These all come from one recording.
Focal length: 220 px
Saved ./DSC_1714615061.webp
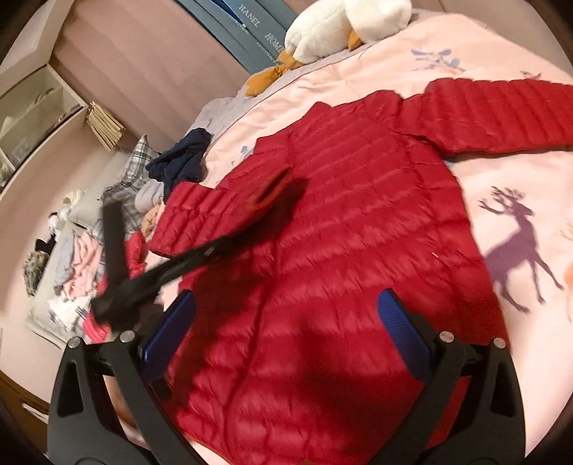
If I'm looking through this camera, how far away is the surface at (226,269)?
Roughly 11.4 inches
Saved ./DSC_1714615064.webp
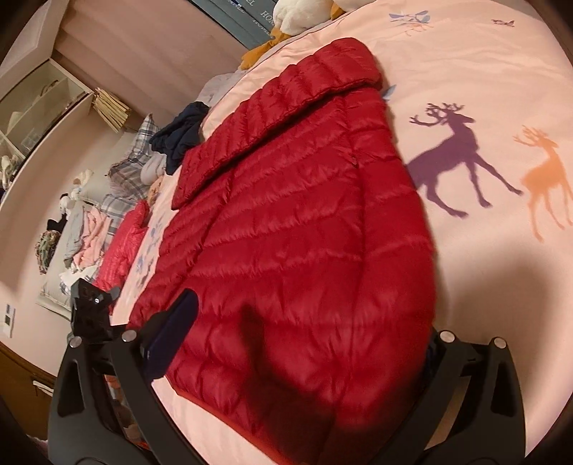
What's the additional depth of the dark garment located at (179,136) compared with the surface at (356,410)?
Roughly 26.7 inches
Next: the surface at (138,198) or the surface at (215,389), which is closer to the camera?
The surface at (215,389)
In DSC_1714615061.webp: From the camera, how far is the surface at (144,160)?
Roughly 46.0 inches
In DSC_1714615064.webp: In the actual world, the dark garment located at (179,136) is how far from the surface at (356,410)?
Roughly 36.3 inches
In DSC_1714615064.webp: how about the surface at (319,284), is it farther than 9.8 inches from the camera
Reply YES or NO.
NO
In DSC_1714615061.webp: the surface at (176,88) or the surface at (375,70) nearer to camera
The surface at (375,70)
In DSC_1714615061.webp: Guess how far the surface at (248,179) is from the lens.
Roughly 16.5 inches
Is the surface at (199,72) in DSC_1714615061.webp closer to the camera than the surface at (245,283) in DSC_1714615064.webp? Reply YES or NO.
NO
